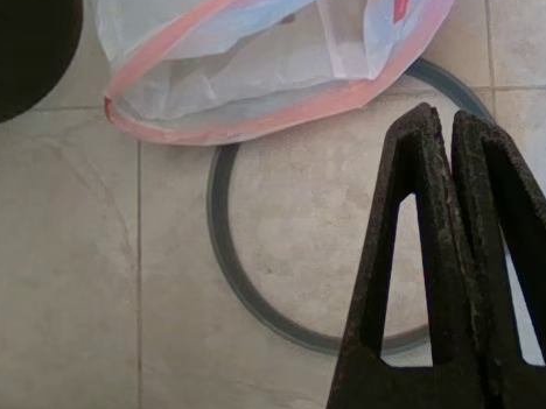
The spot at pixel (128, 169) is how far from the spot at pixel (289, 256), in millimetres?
~161 mm
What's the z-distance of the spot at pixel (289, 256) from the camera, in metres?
~0.641 m
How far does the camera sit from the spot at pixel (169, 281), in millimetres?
~658 mm
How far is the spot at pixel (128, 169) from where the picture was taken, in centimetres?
~67.2 cm
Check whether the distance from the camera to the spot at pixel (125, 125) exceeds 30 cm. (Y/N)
Y
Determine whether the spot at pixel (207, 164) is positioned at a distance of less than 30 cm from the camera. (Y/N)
N
